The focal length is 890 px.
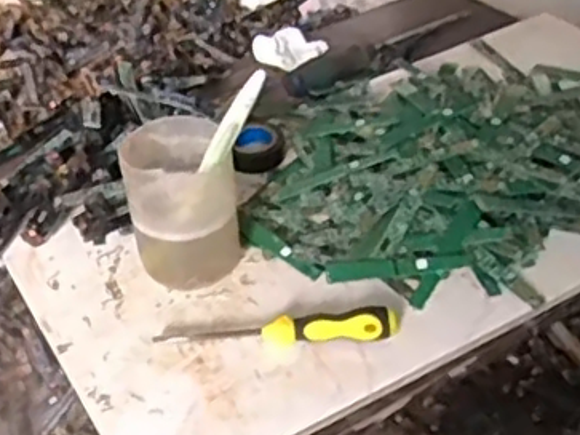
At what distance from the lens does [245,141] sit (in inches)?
29.63

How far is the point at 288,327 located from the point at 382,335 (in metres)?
0.060

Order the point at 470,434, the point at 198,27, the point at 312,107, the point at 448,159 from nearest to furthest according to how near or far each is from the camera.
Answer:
the point at 448,159 → the point at 312,107 → the point at 470,434 → the point at 198,27

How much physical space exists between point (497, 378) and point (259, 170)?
19.42 inches

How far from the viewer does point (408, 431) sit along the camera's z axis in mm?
1035

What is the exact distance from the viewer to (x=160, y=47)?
5.039 ft

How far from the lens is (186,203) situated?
0.577 metres

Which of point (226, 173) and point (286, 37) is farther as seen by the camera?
point (286, 37)

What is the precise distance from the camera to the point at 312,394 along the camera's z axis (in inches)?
21.88

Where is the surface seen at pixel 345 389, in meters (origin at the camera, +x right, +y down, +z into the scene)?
(0.034, 0.106, 0.560)

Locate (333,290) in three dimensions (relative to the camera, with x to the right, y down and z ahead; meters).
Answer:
(0.029, 0.050, 0.626)

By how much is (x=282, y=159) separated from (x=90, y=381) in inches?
10.14

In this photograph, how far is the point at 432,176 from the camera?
65.6 centimetres

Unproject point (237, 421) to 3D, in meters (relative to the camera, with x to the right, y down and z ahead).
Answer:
(-0.032, 0.123, 0.541)

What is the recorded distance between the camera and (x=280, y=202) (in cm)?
68.6

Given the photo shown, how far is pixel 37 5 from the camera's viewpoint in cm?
169.4

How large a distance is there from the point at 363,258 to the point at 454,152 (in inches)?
4.40

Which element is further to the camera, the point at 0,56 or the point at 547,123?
the point at 0,56

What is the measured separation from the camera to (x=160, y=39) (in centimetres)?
154.2

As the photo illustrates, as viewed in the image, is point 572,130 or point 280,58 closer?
point 572,130

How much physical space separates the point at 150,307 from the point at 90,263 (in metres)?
0.067

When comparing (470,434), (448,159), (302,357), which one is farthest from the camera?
(470,434)

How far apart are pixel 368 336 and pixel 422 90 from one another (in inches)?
10.06
